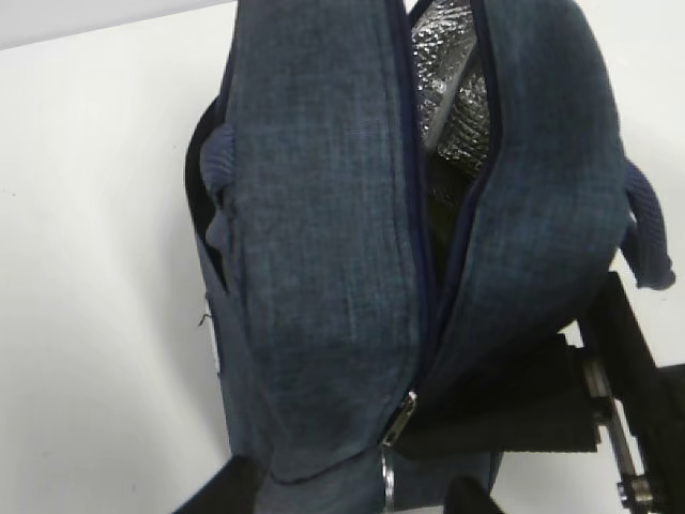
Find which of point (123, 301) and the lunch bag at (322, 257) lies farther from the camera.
point (123, 301)
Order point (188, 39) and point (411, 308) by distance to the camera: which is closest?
point (411, 308)
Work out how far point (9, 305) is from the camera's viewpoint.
30 cm
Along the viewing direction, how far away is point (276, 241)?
12 cm
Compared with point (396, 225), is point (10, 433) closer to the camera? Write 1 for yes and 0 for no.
0
